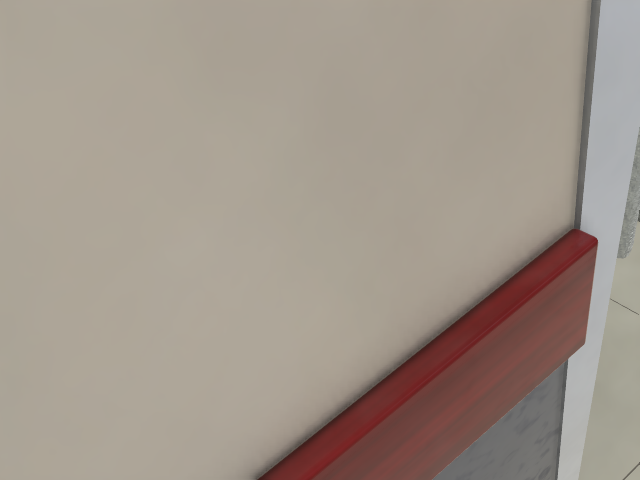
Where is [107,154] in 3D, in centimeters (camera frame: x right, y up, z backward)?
(-7.0, 2.8, -14.6)

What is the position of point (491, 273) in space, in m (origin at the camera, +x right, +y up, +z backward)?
(0.118, -0.023, -0.304)

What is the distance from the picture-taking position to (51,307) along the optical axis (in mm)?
159

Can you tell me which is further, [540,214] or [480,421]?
[480,421]

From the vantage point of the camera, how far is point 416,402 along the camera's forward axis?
286 millimetres

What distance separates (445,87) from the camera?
207 millimetres

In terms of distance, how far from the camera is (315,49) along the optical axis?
166 millimetres

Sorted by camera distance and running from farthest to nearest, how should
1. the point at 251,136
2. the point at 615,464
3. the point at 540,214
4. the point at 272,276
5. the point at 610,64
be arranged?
the point at 615,464 > the point at 540,214 > the point at 610,64 > the point at 272,276 > the point at 251,136

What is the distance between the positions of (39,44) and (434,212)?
0.623 ft

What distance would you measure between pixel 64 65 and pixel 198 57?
4.0 cm

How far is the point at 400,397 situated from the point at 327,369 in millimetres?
55

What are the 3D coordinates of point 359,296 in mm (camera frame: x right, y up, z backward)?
(22, -31, -244)

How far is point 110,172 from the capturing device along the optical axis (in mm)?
149

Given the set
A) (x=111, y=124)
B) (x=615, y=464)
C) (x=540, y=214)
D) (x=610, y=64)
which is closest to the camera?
(x=111, y=124)

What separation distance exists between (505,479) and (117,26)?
2.005ft

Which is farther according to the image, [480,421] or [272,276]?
[480,421]

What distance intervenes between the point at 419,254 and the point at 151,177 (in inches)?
6.11

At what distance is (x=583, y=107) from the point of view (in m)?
0.27

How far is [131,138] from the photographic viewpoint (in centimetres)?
14.7

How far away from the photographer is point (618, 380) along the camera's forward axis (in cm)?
105.6

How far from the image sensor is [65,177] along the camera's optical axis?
0.467ft

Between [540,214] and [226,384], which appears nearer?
[226,384]

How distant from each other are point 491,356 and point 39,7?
1.022ft
